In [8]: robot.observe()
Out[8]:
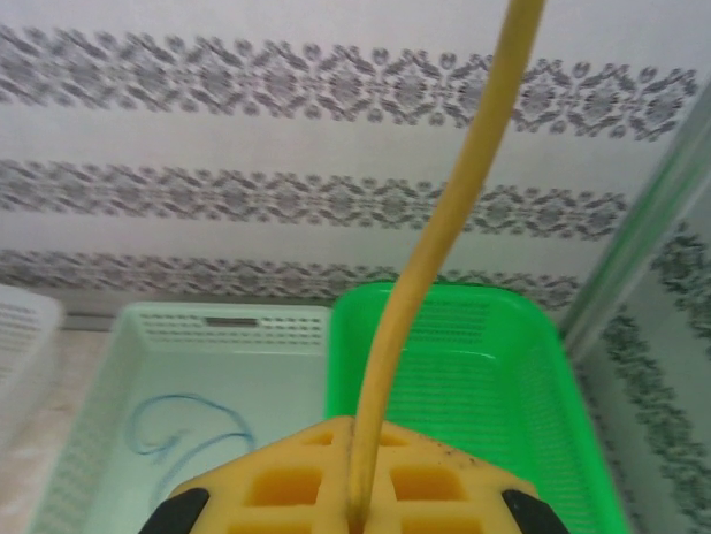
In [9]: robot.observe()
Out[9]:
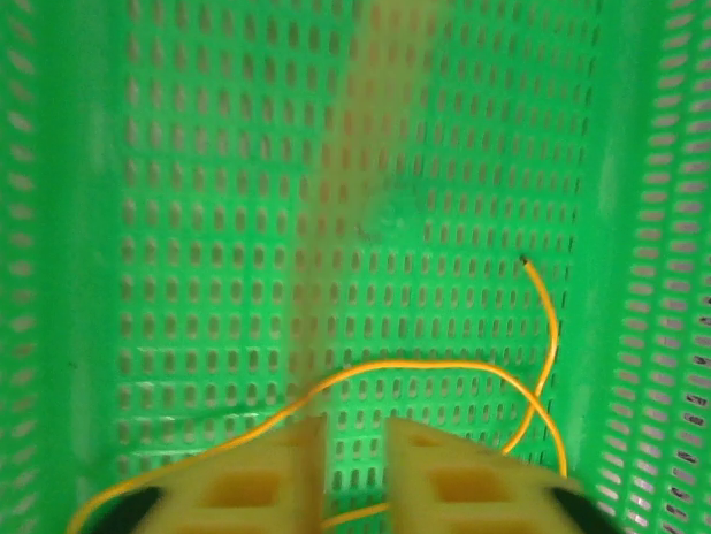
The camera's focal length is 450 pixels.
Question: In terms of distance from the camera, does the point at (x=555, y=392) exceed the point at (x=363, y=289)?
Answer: yes

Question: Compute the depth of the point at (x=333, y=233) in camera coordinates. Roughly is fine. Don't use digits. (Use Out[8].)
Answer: fifty-four centimetres

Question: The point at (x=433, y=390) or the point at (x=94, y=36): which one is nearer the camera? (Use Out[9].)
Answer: the point at (x=94, y=36)

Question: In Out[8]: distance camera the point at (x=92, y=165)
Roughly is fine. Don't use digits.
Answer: forty-eight centimetres

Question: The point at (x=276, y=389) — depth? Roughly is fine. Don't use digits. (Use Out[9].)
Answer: sixteen centimetres

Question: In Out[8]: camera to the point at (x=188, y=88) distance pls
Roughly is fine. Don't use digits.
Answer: forty-two centimetres

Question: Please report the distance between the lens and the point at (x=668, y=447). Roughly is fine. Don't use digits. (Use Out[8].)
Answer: forty-seven centimetres

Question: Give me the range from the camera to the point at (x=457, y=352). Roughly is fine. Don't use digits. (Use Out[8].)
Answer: sixty-one centimetres

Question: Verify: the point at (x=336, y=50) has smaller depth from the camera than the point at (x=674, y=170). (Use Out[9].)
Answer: yes

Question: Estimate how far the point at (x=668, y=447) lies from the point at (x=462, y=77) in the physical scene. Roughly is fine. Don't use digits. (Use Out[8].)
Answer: forty-three centimetres

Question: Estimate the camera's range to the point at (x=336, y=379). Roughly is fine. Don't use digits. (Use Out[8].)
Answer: forty-seven centimetres

